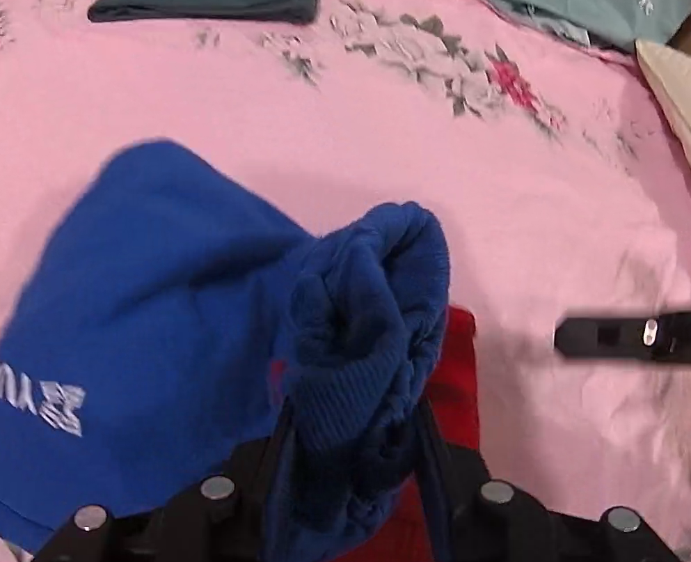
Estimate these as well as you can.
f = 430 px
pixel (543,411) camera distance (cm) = 23
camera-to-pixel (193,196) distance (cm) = 16
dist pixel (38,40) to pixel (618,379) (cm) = 65
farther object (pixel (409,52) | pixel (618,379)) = pixel (409,52)
